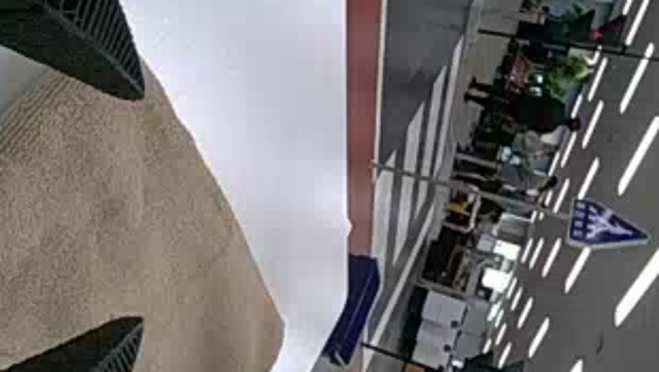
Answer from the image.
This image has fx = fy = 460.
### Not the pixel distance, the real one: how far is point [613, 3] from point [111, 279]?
1003.2 centimetres

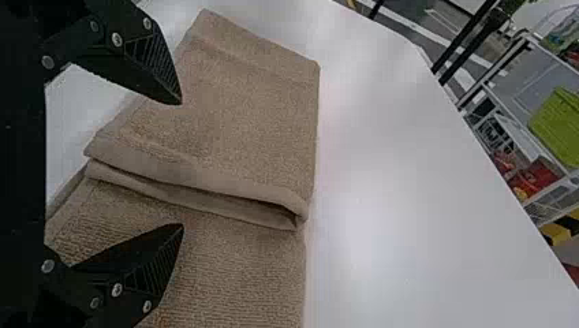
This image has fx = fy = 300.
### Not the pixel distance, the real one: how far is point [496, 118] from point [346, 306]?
215.6 centimetres

